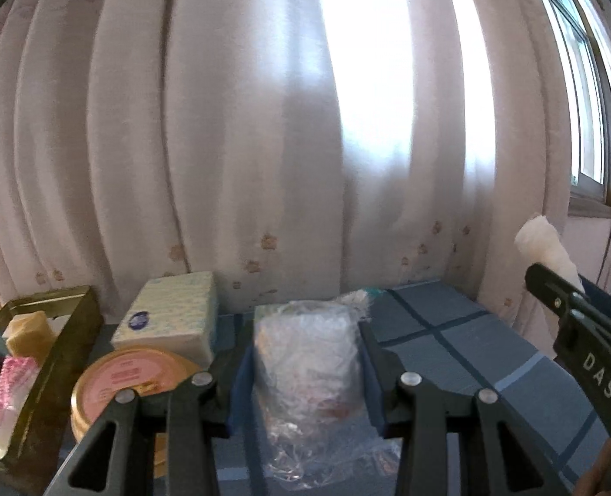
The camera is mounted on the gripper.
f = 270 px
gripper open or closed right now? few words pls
Open, jaws apart
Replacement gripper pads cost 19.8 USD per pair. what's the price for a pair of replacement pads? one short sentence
A pair of replacement gripper pads costs 19.8 USD.
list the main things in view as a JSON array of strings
["curtain", "window", "checked tablecloth", "round tin", "pale box", "gold-edged tray", "clear plastic package", "black gripper"]
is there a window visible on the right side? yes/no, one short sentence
Yes, part of a window shows at the upper right.
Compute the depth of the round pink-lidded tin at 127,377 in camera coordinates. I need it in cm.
Approx. 13.7cm
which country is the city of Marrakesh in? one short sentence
Marrakesh is in Morocco.
